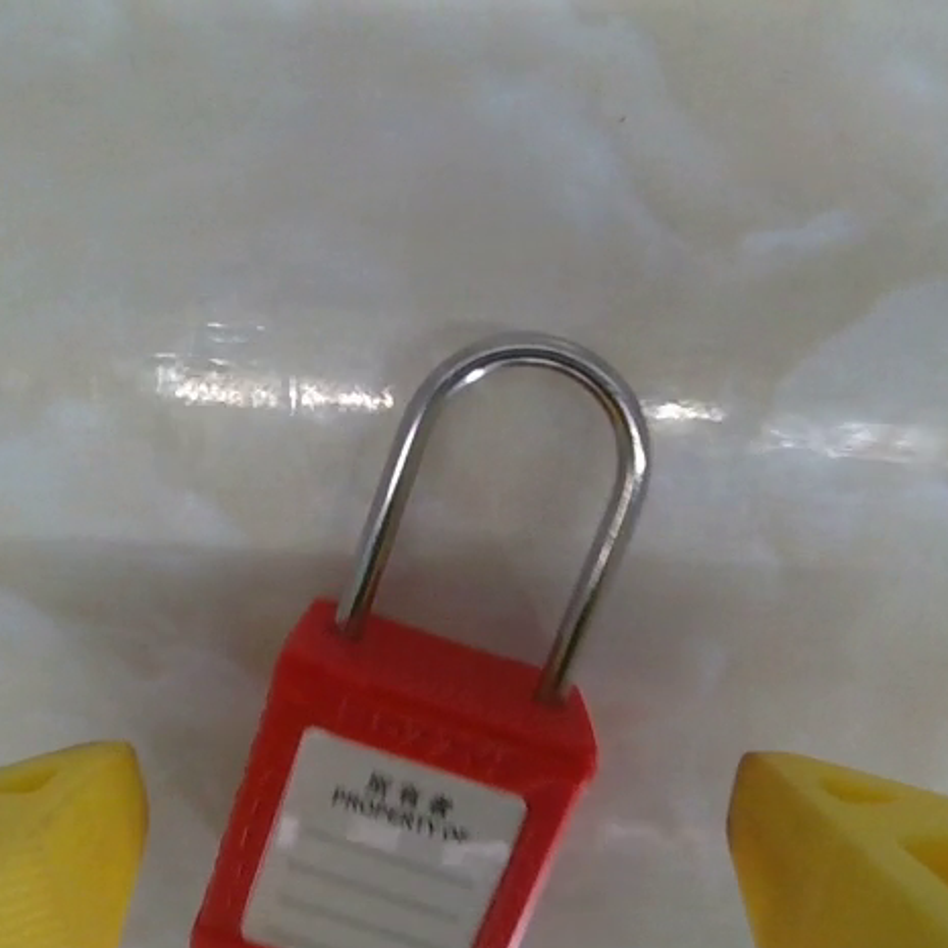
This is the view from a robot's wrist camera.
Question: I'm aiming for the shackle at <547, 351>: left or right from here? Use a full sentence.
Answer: Relative to the end effector, the shackle at <547, 351> falls on the right.

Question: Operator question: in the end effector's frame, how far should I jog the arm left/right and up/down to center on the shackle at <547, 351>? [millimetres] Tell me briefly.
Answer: The gripper should go 14 mm right and 44 mm up.

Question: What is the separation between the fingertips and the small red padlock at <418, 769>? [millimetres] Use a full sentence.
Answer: The small red padlock at <418, 769> is located 4 mm from the end effector's fingertips.

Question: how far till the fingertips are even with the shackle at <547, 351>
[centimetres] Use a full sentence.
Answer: In the pointing direction, the distance still to close between the jaws and the shackle at <547, 351> is 2.9 cm.

